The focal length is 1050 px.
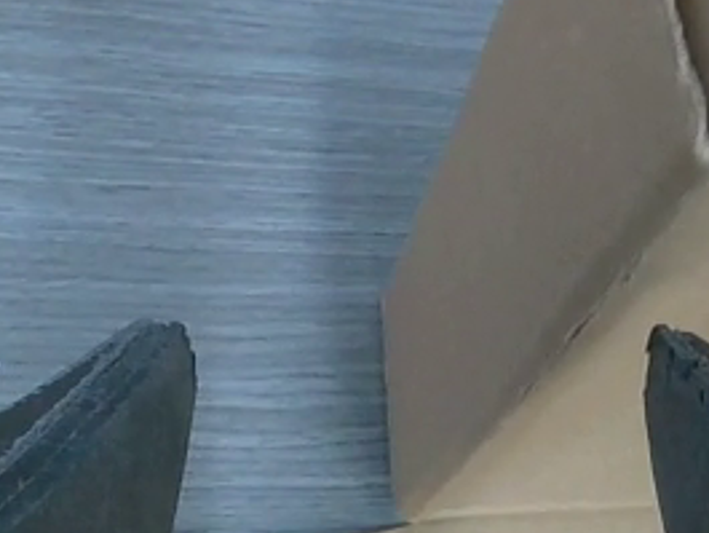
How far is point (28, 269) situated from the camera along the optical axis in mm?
275

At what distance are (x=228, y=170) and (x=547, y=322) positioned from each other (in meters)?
0.149

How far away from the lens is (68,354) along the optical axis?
27.0cm

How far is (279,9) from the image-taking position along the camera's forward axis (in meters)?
0.308

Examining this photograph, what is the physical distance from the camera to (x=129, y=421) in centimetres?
12.3

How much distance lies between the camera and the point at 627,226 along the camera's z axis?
132mm

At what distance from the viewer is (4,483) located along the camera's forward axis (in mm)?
94

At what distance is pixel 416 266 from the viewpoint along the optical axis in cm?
24.5

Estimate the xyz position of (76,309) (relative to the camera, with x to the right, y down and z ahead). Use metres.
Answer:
(-0.070, 0.011, 0.274)

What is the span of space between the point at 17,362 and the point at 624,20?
0.625ft

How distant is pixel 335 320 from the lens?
283mm

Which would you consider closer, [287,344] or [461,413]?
[461,413]

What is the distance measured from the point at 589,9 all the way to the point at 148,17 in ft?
0.623

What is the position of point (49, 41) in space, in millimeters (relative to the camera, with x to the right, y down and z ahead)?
(-84, -62, 295)

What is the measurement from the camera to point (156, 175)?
28.8 centimetres

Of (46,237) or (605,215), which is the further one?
(46,237)

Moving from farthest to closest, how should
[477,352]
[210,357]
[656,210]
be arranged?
[210,357] → [477,352] → [656,210]

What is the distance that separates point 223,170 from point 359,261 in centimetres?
4.5

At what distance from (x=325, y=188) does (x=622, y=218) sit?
0.168 m

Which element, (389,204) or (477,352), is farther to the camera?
(389,204)

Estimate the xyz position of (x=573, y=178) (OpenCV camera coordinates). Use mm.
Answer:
(31, -13, 147)

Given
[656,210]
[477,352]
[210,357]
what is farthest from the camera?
[210,357]

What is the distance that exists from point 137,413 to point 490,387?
0.277ft
